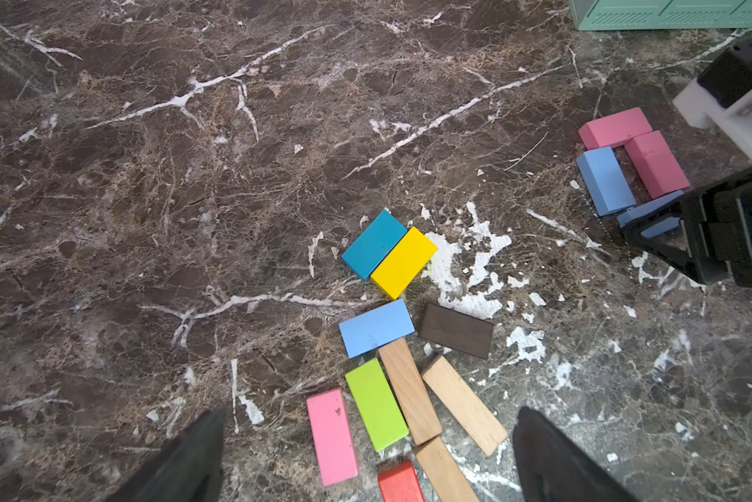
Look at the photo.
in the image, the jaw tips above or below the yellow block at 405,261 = below
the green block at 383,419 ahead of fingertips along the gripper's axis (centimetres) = 10.7
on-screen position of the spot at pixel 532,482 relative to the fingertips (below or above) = below
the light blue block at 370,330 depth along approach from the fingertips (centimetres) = 15.1
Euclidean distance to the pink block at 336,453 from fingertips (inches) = 7.3
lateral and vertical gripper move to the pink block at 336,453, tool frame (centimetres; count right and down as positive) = (-2.6, 16.0)
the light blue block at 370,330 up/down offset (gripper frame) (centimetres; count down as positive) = 9.7
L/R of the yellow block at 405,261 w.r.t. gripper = right
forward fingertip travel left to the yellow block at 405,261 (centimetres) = 19.0
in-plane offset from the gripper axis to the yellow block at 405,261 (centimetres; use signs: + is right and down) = (3.3, 5.5)
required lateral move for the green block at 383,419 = right
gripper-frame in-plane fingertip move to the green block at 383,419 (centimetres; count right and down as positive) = (1.2, 14.4)
